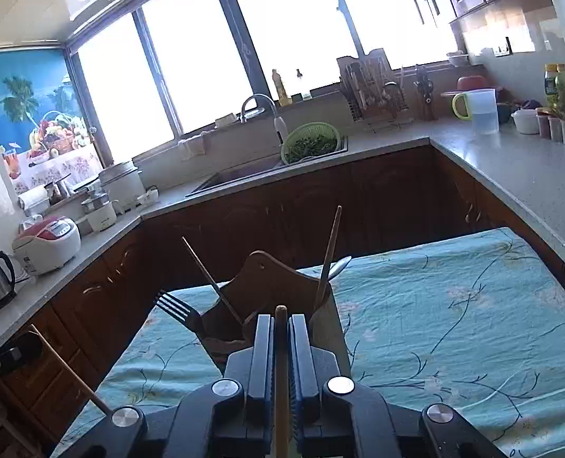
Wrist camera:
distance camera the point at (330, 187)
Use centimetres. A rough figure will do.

About 126 cm.

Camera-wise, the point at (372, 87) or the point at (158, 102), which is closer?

The point at (372, 87).

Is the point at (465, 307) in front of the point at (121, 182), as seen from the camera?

Yes.

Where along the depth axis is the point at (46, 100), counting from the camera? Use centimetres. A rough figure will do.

About 158 cm.

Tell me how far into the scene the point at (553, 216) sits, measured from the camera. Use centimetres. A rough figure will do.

About 38 cm.

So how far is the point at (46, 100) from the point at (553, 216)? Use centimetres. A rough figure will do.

About 246 cm.

